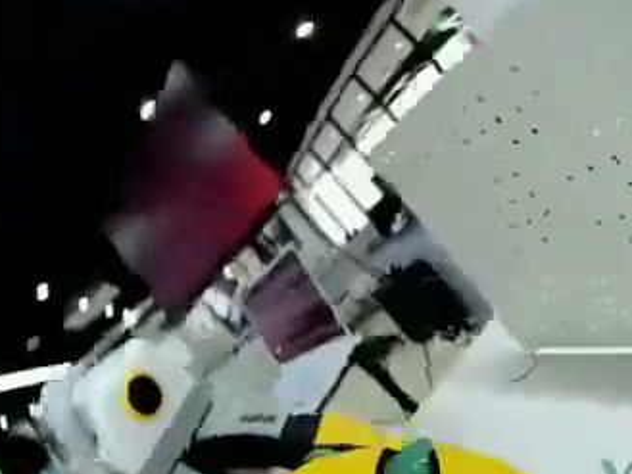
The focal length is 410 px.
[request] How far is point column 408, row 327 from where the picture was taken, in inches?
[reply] Its depth is about 109.3 inches.
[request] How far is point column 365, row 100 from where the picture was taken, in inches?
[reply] Its depth is about 187.0 inches.
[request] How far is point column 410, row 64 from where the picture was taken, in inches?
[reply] Its depth is about 153.8 inches.
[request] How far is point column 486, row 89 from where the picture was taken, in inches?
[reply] Its depth is about 12.4 inches.
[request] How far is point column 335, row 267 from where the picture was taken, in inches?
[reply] Its depth is about 207.0 inches.
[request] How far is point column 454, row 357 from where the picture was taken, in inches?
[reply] Its depth is about 91.2 inches.
